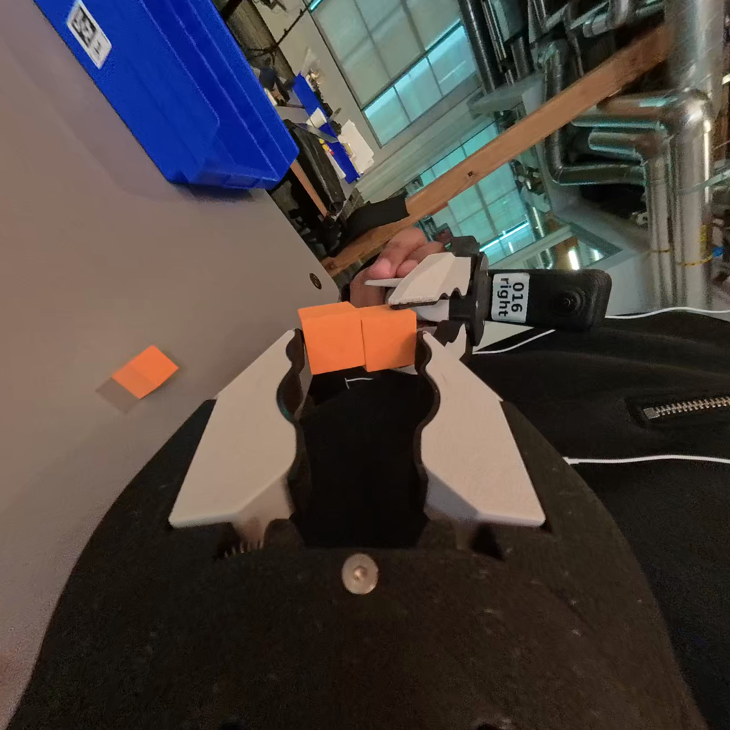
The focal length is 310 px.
Camera-to-surface at (201, 206) range?
A) 135.0 centimeters B) 250.4 centimeters C) 72.7 centimeters D) 39.2 centimeters
D) 39.2 centimeters
How far away from the viewer does the surface at (25, 490) sit?
A) 25.8 centimeters B) 16.7 centimeters C) 10.8 centimeters
B) 16.7 centimeters
Need depth of the surface at (348, 507) from the camera.
A) 52.1 centimeters B) 25.5 centimeters
B) 25.5 centimeters
is the surface at (281, 220) behind the surface at (222, 495) depth-wise
A) No B) Yes
B) Yes
How far off is the surface at (519, 68) from whoever took this picture?
A) 66.9 centimeters B) 215.8 centimeters C) 120.2 centimeters D) 387.6 centimeters
D) 387.6 centimeters
Tell me the distance from the viewpoint to the surface at (341, 5).
A) 499.6 centimeters B) 228.5 centimeters C) 104.5 centimeters
A) 499.6 centimeters
